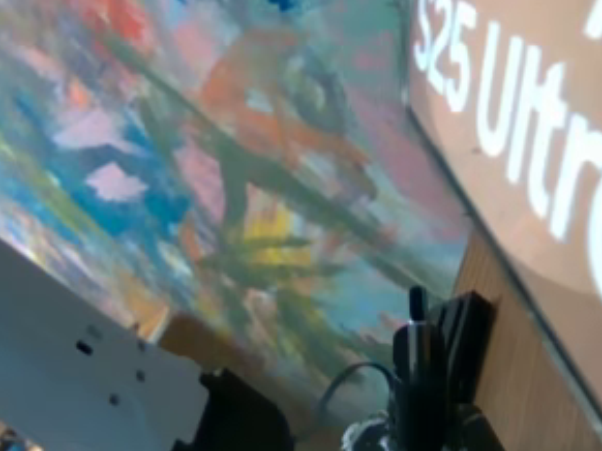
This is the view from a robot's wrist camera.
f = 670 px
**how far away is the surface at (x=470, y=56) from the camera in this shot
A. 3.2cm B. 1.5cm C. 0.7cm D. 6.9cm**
D

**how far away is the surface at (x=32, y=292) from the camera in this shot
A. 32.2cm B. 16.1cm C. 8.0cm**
A

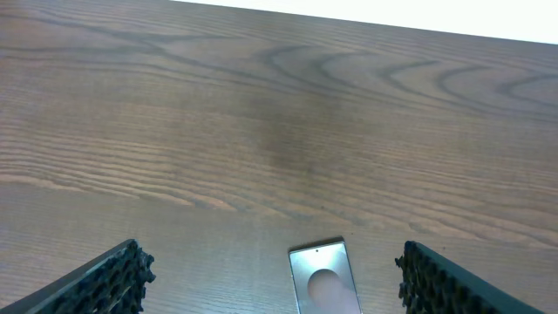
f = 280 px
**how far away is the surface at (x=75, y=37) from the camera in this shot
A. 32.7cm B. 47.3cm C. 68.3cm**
B

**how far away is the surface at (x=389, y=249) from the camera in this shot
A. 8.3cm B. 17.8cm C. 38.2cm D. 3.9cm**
C

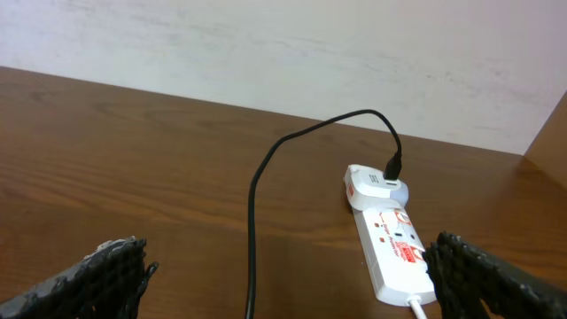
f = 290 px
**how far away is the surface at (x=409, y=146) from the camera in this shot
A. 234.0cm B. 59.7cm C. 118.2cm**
B

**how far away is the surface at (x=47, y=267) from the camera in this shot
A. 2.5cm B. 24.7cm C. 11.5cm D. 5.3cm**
B

